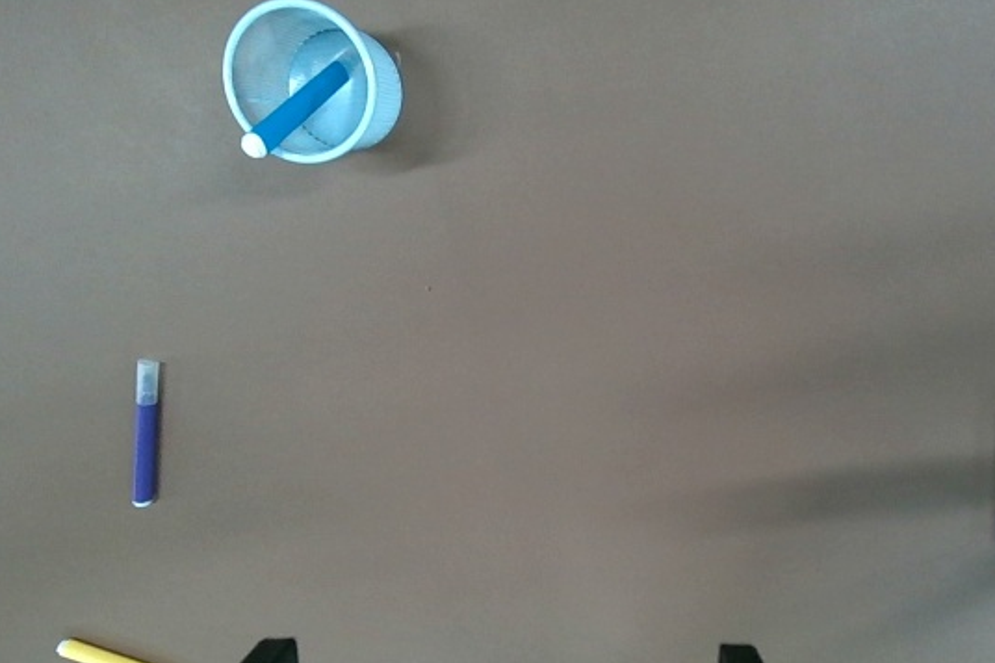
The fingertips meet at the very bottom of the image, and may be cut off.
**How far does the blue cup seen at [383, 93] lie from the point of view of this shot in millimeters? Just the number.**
464

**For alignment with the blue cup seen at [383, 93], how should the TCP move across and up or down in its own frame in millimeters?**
left 103 and up 221

